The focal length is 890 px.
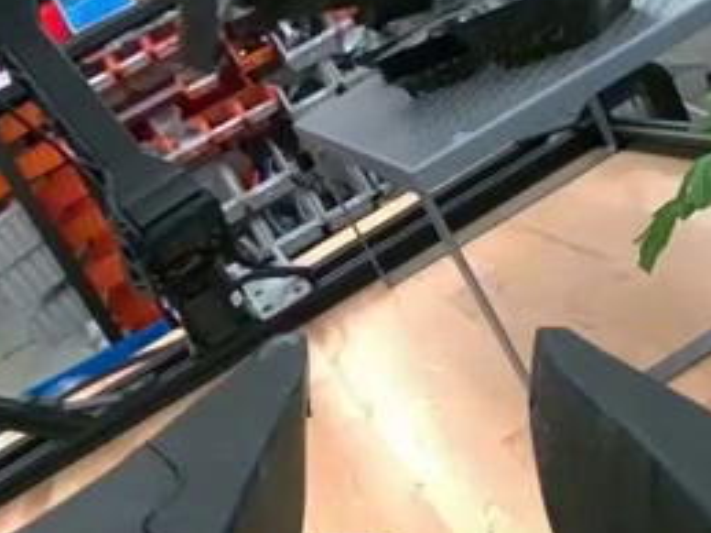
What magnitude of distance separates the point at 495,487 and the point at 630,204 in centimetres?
28.4

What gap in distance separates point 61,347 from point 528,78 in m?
2.618

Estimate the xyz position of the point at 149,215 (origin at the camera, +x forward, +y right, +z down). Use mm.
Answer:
(691, -163, -41)

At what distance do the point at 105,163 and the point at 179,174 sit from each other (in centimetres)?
6.0

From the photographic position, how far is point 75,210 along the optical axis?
247.3 centimetres

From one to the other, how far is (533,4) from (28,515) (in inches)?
20.36

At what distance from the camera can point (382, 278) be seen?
74.1cm

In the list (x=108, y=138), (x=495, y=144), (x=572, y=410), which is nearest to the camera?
(x=572, y=410)

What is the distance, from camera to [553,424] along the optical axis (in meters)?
0.096

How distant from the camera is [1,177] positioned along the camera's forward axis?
2.523 m

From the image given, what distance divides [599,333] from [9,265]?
2536 millimetres

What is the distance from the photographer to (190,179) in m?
0.715

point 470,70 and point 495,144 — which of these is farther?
point 470,70

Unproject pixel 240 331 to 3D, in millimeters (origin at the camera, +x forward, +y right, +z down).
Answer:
(743, -97, 53)

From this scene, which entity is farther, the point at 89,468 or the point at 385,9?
the point at 89,468

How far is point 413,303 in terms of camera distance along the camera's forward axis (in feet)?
2.225

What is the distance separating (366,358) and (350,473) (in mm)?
133

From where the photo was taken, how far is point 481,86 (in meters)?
0.469

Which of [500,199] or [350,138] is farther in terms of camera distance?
[500,199]

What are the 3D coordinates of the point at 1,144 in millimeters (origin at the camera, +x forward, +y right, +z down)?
(2398, -985, -340)

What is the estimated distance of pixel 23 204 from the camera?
246.7 cm

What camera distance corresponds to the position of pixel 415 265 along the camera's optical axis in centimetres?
73.8

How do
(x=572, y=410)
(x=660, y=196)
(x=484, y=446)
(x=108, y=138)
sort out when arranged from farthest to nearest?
(x=108, y=138) → (x=660, y=196) → (x=484, y=446) → (x=572, y=410)
